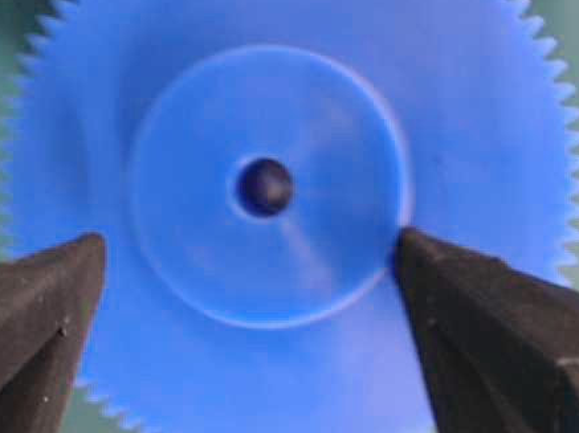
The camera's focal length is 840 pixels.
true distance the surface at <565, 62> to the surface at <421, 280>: 12.7 centimeters.
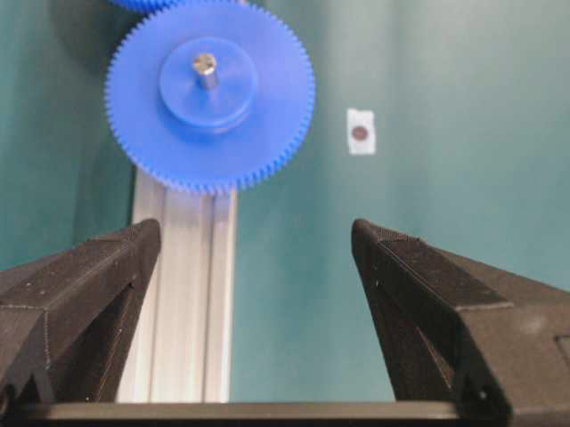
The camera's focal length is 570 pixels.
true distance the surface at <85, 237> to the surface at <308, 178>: 14.5 centimeters.
